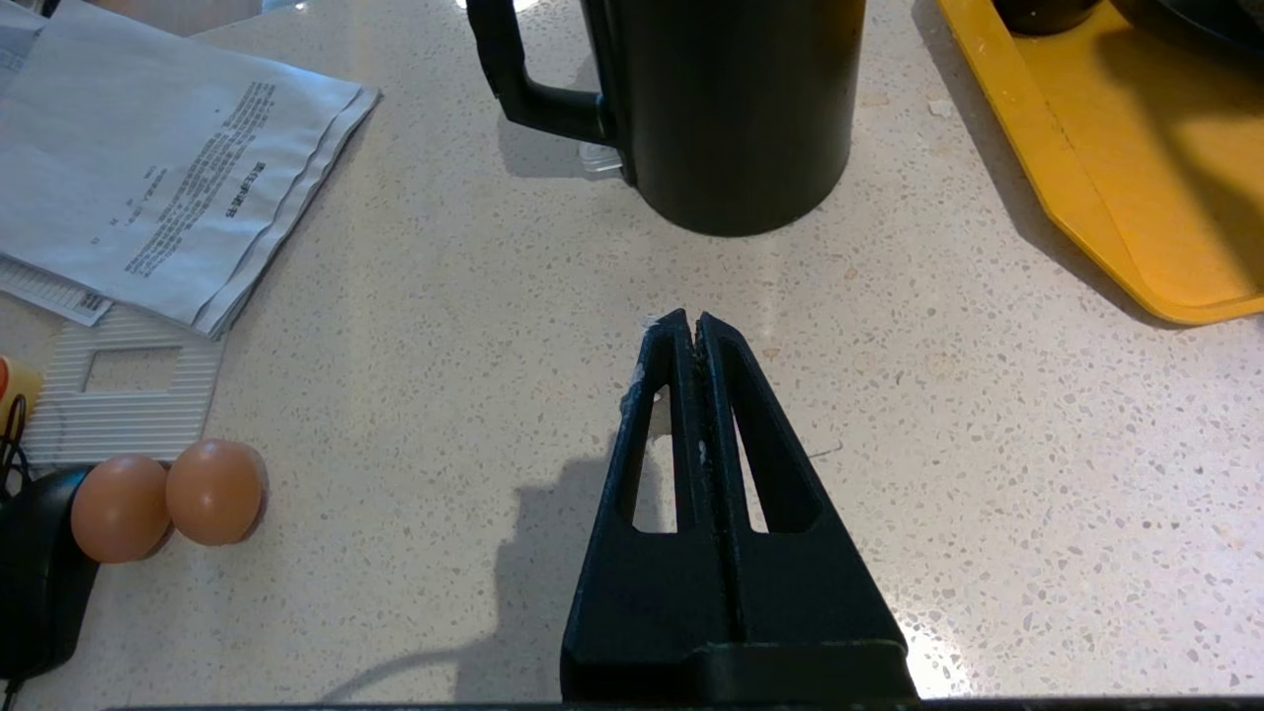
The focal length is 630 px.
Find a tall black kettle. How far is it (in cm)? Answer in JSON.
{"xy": [731, 110], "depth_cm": 28.7}
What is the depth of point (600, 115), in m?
0.328
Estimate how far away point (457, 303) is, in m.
0.388
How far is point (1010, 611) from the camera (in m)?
0.280
